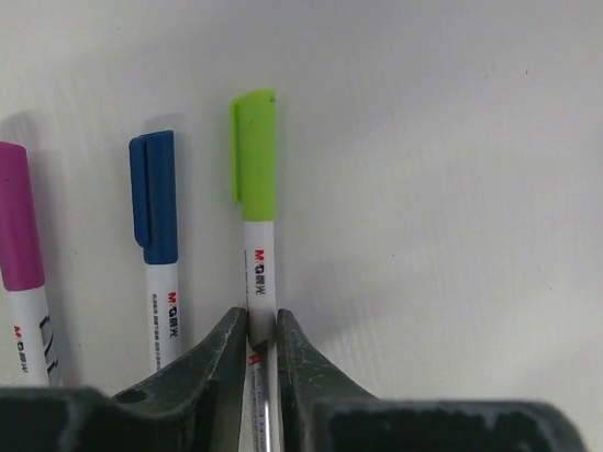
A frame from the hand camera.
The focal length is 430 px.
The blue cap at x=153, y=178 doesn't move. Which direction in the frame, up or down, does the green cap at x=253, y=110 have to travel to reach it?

Down.

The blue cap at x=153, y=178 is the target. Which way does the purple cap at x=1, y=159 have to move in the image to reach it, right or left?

Right.

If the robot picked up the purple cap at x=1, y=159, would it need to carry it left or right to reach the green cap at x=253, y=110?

Right.

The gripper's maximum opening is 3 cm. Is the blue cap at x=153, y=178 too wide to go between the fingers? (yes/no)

No.

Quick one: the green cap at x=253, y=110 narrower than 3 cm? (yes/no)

Yes.

